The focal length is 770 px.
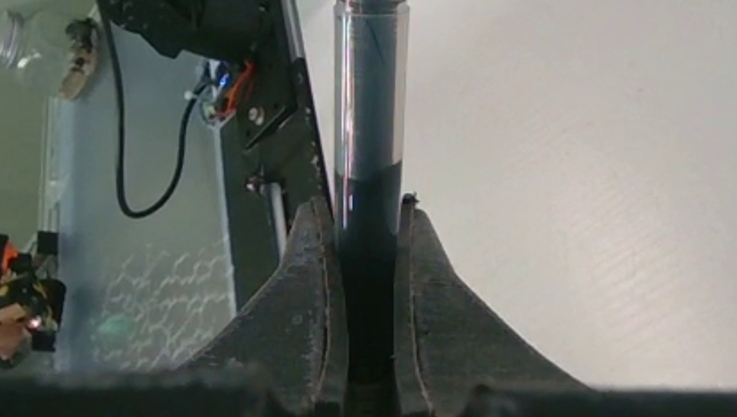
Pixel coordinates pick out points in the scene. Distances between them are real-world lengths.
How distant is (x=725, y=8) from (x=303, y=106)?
32.2 centimetres

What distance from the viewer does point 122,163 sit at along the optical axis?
0.837 meters

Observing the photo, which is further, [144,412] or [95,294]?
[95,294]

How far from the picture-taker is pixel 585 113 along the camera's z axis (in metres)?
0.377

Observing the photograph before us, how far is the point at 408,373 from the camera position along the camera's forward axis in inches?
3.00

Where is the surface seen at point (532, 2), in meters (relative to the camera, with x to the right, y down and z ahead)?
(0.090, -0.113, 0.415)

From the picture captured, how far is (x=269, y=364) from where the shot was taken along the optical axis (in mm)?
80

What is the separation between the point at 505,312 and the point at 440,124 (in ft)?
0.398

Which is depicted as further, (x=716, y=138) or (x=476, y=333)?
(x=716, y=138)

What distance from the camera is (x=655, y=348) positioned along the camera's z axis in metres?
0.331

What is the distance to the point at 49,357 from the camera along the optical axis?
89.6 cm

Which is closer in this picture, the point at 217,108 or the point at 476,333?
the point at 476,333

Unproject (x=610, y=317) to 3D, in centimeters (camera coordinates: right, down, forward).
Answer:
(10.9, 4.8, 34.9)

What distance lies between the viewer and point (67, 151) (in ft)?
3.273

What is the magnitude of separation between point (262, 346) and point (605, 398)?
0.054 metres

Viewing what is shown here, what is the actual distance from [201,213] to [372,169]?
1.902ft

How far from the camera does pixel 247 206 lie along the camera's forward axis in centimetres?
60.9

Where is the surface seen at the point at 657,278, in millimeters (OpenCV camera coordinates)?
(125, 30, 334)

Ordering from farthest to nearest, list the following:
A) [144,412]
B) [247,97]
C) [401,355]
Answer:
[247,97], [401,355], [144,412]

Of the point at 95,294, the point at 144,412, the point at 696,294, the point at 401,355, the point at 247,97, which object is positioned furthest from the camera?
the point at 95,294

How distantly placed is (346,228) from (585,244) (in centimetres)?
27.4

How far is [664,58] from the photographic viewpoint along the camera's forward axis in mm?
346
